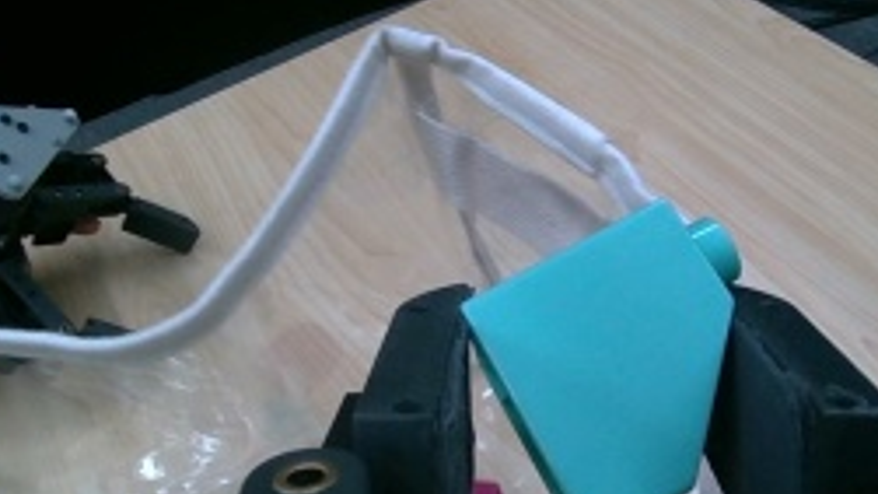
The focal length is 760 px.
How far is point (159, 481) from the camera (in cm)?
36.2
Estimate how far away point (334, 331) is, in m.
0.41
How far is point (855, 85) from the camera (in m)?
0.50
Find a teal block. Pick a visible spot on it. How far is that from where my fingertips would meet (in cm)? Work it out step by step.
Where the fingertips would meet: pixel (583, 336), depth ≈ 11.2 cm
Teal block: pixel (599, 331), depth ≈ 9.3 cm
Forward = object depth - fingertip depth = 9.3 - 11.2 = -1.9 cm
Right of the fingertips ≈ 0.1 cm
Down from the fingertips ≈ -0.2 cm
Straight-line distance = √(forward² + right² + down²) = √((-1.9)² + 0.1² + (-0.2)²) = 1.9 cm
